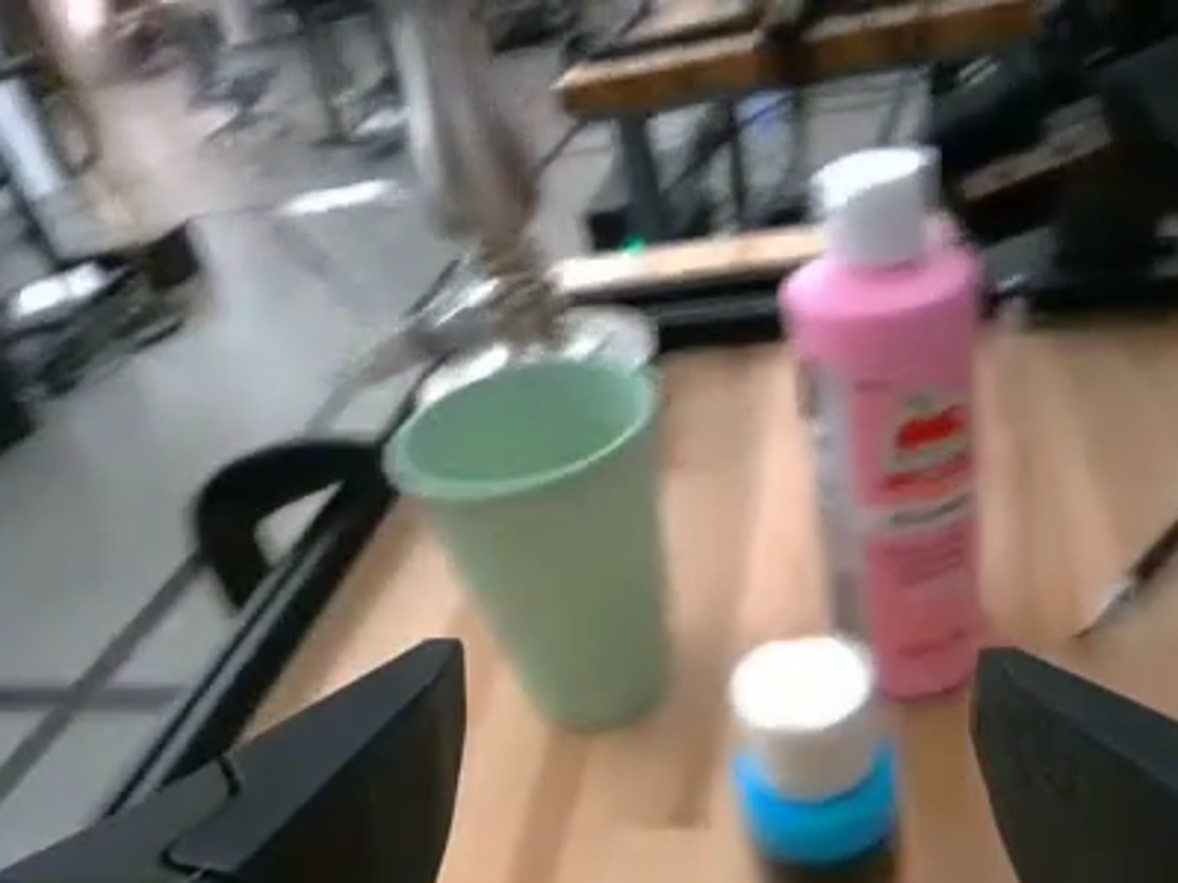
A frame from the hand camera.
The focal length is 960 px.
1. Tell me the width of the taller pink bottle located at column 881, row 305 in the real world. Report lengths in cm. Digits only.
4.3
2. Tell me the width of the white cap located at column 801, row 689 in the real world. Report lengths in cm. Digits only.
2.6
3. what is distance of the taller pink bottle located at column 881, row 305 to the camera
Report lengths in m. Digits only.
0.237
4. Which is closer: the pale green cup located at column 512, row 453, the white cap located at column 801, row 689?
white cap
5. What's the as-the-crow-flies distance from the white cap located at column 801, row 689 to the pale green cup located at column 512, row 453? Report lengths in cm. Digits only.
17.1
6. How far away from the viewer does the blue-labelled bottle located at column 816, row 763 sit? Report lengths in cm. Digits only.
18.2
